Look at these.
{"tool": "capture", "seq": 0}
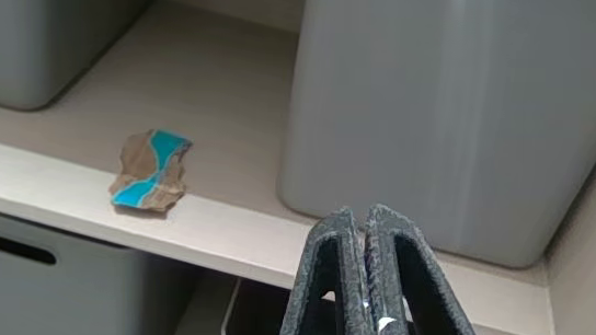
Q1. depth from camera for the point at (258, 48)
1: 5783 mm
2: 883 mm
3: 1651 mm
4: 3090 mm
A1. 2: 883 mm

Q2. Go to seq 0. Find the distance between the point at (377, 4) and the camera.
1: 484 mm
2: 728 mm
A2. 1: 484 mm

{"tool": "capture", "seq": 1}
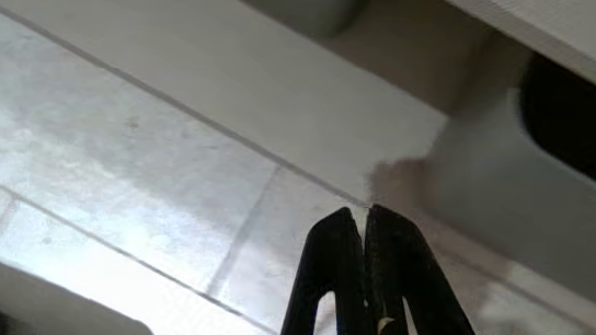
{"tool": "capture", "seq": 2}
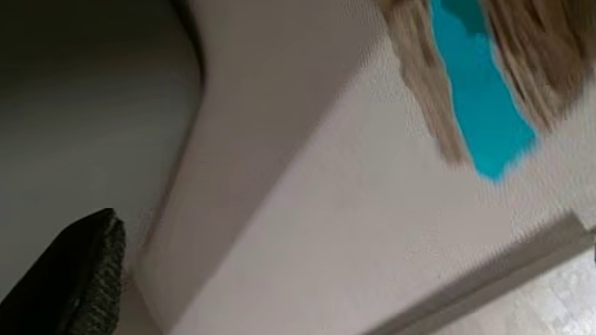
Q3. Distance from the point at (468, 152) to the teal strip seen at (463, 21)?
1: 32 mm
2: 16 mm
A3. 1: 32 mm

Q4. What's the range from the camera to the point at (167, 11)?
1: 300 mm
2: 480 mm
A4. 1: 300 mm

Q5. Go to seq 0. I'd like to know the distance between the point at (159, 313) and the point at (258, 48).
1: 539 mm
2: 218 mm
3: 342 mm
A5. 3: 342 mm

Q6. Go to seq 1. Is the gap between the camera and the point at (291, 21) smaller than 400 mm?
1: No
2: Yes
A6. 1: No

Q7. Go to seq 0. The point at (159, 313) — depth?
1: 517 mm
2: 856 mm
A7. 2: 856 mm

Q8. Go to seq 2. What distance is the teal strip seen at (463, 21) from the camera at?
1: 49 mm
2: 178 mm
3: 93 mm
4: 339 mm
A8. 2: 178 mm

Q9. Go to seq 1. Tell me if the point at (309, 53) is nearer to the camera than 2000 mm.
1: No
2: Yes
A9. 2: Yes

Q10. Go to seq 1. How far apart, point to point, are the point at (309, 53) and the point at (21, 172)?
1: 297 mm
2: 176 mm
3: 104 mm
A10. 1: 297 mm

